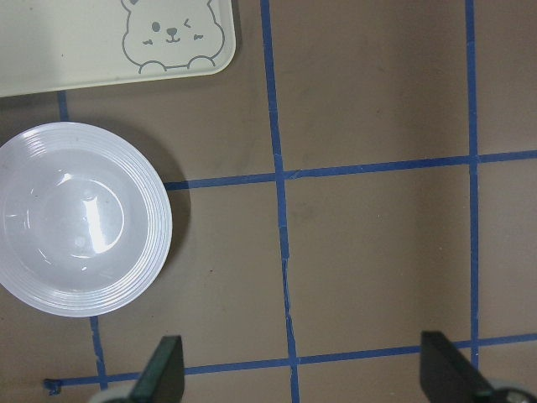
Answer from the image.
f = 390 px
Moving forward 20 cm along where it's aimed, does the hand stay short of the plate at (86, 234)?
yes
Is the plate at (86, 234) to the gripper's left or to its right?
left
